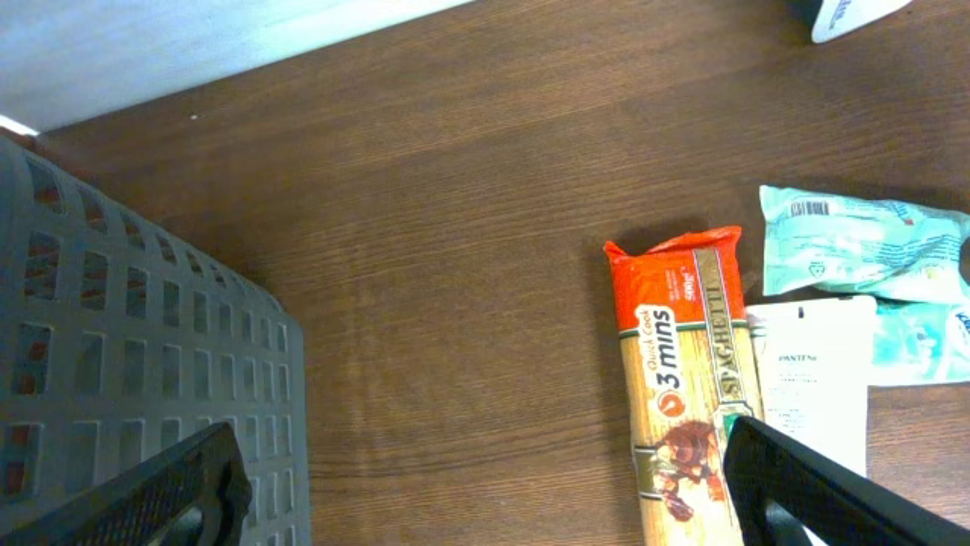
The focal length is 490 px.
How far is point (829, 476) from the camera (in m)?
0.073
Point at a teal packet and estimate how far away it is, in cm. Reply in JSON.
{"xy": [846, 244], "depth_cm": 32.1}
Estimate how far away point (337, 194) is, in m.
0.449
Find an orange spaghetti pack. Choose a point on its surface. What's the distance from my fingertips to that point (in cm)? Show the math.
Where the fingertips would meet: pixel (481, 448), depth: about 9.5 cm
Orange spaghetti pack: pixel (685, 340), depth: about 32.2 cm
Forward = object depth - fingertip depth = 32.2 - 9.5 = 22.7 cm
Right of the fingertips: about 13.2 cm
Down from the fingertips: about 1.0 cm
Total distance = sqrt(forward^2 + right^2 + down^2) = sqrt(22.7^2 + 13.2^2 + 1.0^2) = 26.3 cm
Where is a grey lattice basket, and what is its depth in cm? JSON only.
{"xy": [153, 346], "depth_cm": 23.2}
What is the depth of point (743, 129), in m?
0.389
